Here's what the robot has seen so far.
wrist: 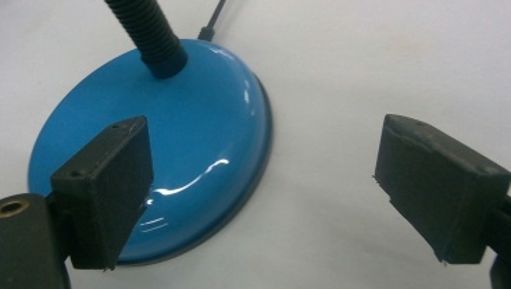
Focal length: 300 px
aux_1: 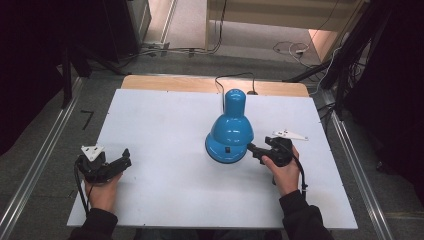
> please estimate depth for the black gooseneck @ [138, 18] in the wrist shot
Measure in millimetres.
142 millimeters
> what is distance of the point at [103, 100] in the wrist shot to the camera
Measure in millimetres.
172 millimeters
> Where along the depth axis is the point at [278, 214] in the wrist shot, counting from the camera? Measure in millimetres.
141 millimeters
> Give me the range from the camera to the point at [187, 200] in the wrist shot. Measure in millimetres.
131 millimeters
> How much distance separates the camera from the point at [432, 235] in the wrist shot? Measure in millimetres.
78 millimeters
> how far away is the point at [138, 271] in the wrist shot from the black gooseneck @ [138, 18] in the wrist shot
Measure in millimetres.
120 millimeters
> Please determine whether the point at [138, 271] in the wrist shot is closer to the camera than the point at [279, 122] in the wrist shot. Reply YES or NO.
YES
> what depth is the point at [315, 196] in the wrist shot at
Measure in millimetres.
142 millimeters
